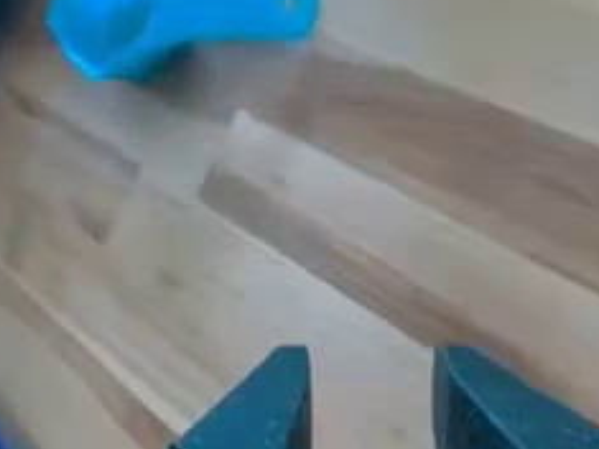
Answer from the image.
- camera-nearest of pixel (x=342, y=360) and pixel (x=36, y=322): pixel (x=342, y=360)
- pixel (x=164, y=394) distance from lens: 356 mm
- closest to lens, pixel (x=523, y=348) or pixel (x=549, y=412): pixel (x=549, y=412)
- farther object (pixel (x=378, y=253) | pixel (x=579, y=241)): pixel (x=378, y=253)
